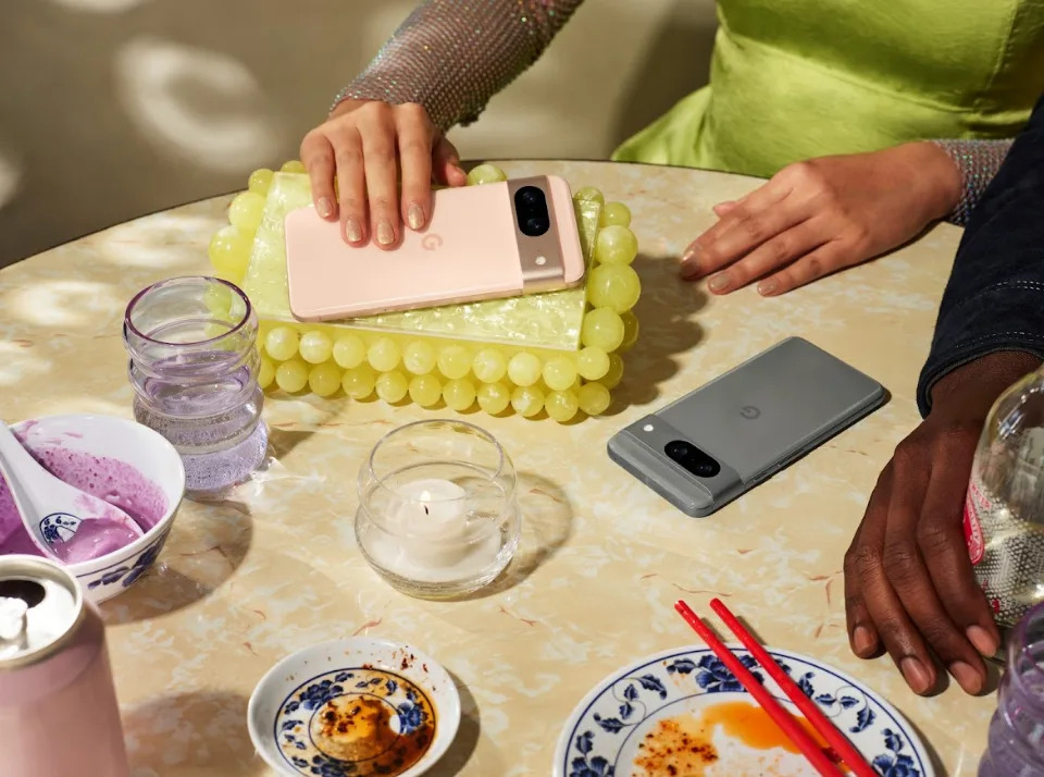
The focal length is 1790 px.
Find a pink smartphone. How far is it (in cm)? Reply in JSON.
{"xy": [440, 254], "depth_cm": 88.3}
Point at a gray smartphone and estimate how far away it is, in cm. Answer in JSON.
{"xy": [744, 424], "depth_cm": 86.5}
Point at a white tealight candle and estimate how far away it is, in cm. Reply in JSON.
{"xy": [432, 522], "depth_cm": 78.8}
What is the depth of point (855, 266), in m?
1.00
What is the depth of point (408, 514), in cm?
79.0
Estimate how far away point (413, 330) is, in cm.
87.1
